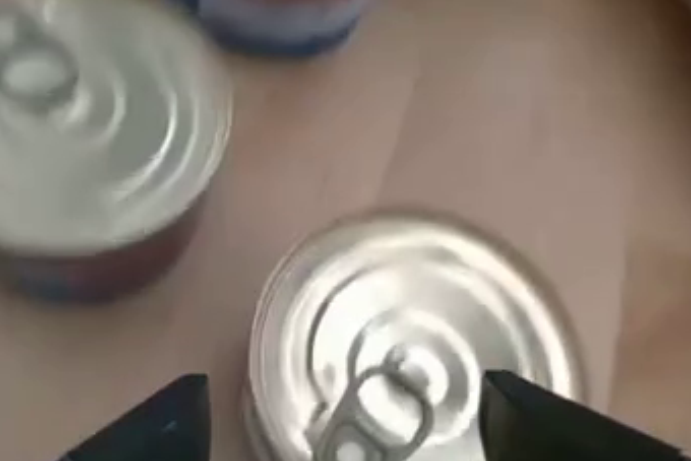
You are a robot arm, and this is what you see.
**Question:** Sweeping your eyes across from the left edge, would the silvery lid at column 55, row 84 be seen before or after the midpoint? Answer in JSON.
**Answer:** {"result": "before"}

**Question:** Suppose the silvery lid is slid to the left in the camera's view while the gripper stays still. Relative to the gripper, is the silvery lid moving toward it or away from it? Answer in JSON.
**Answer:** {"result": "away from it"}

